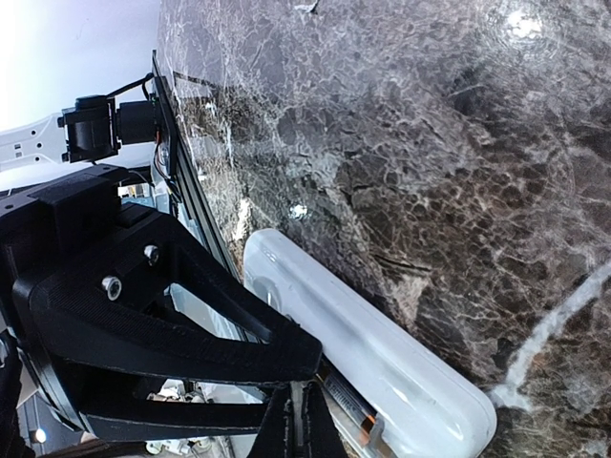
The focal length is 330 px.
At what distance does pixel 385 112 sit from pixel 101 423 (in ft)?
0.440

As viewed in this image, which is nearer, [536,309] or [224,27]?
[536,309]

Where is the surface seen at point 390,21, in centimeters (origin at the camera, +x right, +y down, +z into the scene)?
(2.6, -5.7, 7.5)

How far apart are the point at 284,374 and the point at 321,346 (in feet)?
0.056

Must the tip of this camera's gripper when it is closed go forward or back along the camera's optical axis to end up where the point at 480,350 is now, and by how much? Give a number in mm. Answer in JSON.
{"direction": "back", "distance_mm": 24}

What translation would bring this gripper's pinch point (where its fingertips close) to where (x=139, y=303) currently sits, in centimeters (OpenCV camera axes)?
(-5.1, -2.8, 0.2)

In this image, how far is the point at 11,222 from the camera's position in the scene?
0.219 ft

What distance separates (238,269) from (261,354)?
5.78 inches

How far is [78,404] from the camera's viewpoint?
0.275 ft

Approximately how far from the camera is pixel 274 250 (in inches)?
5.43

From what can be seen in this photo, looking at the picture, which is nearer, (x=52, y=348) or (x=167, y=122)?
(x=52, y=348)

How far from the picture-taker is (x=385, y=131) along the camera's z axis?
0.087 m

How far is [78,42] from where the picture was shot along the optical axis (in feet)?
1.422

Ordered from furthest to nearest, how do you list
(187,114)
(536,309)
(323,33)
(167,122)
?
(167,122) → (187,114) → (323,33) → (536,309)

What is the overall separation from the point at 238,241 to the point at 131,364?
5.79 inches

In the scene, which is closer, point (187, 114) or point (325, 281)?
point (325, 281)

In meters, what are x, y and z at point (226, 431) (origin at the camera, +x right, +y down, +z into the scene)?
(-0.023, 0.066, 0.091)

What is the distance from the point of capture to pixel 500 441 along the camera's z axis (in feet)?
0.207

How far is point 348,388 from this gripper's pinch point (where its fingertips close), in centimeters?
1.6

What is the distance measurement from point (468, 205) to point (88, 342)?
0.100 meters

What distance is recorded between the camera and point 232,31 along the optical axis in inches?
6.74

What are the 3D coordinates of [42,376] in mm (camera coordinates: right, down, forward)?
(-87, 50, 80)

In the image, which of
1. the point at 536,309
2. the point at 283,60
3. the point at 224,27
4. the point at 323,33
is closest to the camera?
the point at 536,309

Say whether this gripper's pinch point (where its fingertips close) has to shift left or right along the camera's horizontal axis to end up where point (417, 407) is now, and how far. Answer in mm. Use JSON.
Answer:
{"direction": "right", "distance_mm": 30}

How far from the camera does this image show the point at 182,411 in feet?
0.302

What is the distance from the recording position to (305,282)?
11.6 cm

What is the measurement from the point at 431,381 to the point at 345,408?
0.036 meters
